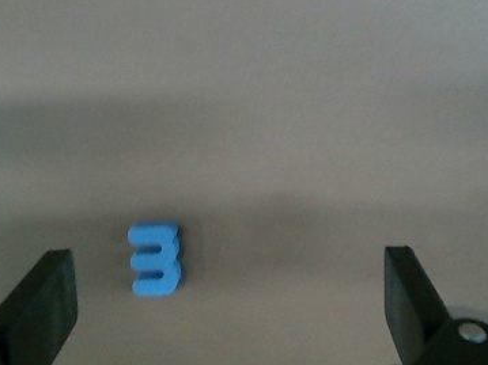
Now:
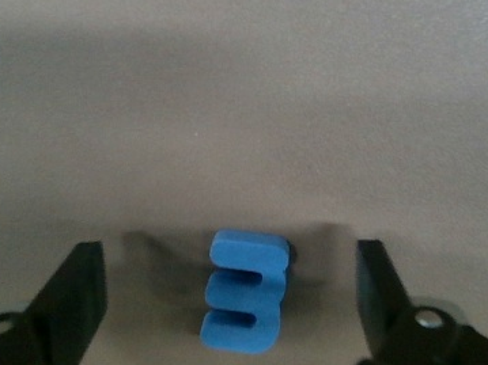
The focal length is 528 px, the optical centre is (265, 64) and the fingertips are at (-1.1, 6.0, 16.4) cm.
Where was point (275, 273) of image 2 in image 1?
[170, 244]
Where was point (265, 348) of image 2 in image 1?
[170, 290]
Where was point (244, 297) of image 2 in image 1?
[153, 261]
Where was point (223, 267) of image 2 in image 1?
[138, 244]
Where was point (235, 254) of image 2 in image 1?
[144, 236]
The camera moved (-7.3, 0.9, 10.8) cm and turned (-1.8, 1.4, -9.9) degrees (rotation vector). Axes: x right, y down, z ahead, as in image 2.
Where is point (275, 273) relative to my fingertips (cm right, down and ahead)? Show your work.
Same point in image 1: (170, 244)
Lens distortion: small
With the camera's turn undone = (170, 244) rotated by (1.8, -1.4, 9.9) degrees = (130, 207)
Parallax in x = 130 - 275 = -145 px
Pixels from centre = 130 - 265 = -135 px
Depth = (focal length × move right - pixels from centre × move ahead) / parallax = (528 × (-7.3) - (-135) × 10.8) / (-145) = (-3854.4 - (-1458)) / (-145) = -2396.4 / (-145) = 16.5 cm
Right of the camera = (x - centre x) × depth / focal length = (275 - 265) × 16.5 / 528 = 0.3 cm
Down from the camera = (y - centre y) × depth / focal length = (273 - 64) × 16.5 / 528 = 6.5 cm
Offset = (right, down, depth) - fingertips = (0.3, 6.5, 16.5) - (-1.1, 6.0, 16.4) = (1.4, 0.5, 0.1) cm
Between the fingers? yes
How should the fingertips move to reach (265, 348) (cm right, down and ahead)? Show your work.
Same point in image 1: (170, 290)
Lens distortion: small
With the camera's turn undone = (170, 290) rotated by (1.8, -1.4, 9.9) degrees = (122, 251)
Parallax in x = 122 - 265 = -143 px
Pixels from centre = 122 - 265 = -143 px
Depth = (focal length × move right - pixels from centre × move ahead) / parallax = (528 × (-7.3) - (-143) × 10.8) / (-143) = (-3854.4 - (-1544.4)) / (-143) = -2310 / (-143) = 16.2 cm
Right of the camera = (x - centre x) × depth / focal length = (265 - 265) × 16.2 / 528 = 0.0 cm
Down from the camera = (y - centre y) × depth / focal length = (348 - 64) × 16.2 / 528 = 8.7 cm
Offset = (right, down, depth) - fingertips = (0.0, 8.7, 16.2) - (-1.1, 6.0, 16.4) = (1.1, 2.7, -0.2) cm
Between the fingers? no
